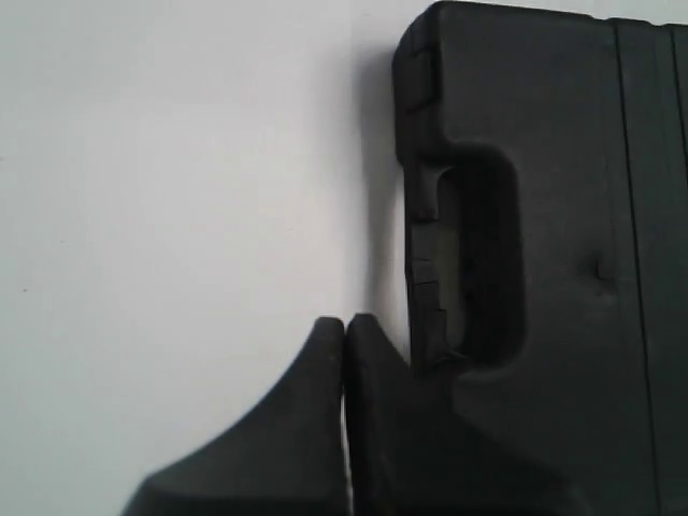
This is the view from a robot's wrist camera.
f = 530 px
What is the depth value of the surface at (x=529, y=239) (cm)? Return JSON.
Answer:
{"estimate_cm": 25.8}
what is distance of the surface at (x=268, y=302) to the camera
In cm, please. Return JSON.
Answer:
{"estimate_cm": 28.5}
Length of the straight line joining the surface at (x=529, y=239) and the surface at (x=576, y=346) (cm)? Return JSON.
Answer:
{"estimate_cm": 5.7}
